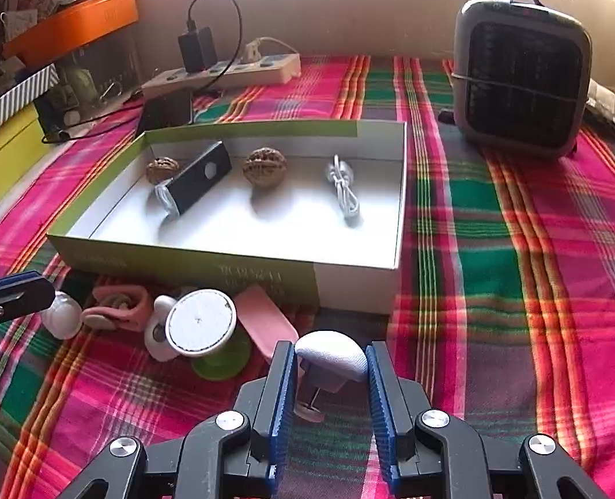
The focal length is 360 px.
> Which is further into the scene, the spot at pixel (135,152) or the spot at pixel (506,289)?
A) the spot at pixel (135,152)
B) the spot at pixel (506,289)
A
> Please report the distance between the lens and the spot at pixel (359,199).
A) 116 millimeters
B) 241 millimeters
B
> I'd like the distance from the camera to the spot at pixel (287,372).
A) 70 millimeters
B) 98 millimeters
B
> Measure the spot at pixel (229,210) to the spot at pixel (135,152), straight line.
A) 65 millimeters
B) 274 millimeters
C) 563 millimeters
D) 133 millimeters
D
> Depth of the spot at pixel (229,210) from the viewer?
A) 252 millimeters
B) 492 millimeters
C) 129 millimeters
A
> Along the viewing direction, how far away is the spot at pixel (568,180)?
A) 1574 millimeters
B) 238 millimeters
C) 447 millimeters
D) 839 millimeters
B
